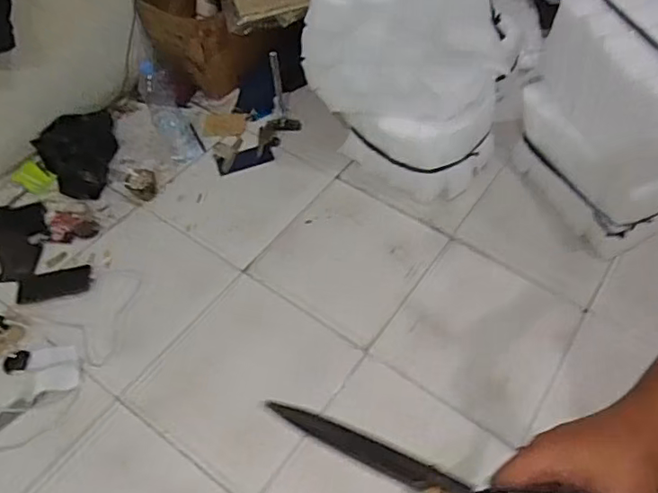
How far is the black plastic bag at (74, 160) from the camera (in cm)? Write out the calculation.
Opposite edges: (74, 114), (74, 199)
Physical size ≈ 24.9 cm
Size in the image = 199 - 114 = 85 px
Focal length ≈ 550 px
Depth = focal length * physical size / size in the image = 550 * 24.9 / 85 = 161.1 cm
